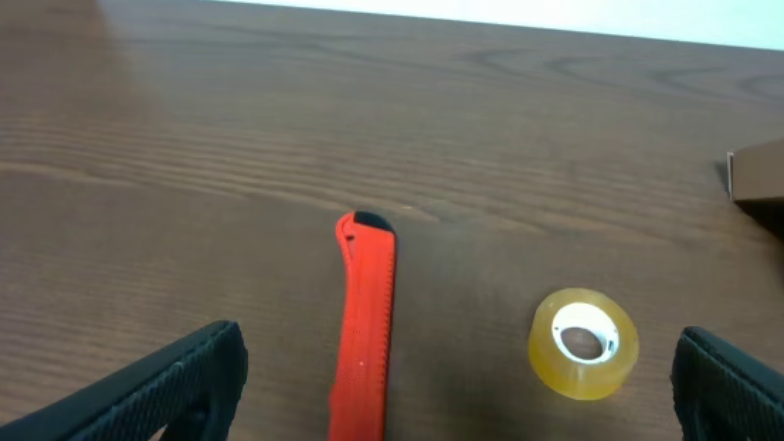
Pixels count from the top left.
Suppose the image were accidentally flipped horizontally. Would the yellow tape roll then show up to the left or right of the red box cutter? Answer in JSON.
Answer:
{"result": "left"}
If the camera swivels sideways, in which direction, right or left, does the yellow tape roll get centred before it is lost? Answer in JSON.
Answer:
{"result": "right"}
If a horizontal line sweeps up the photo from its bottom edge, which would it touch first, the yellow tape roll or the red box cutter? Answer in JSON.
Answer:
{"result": "the yellow tape roll"}
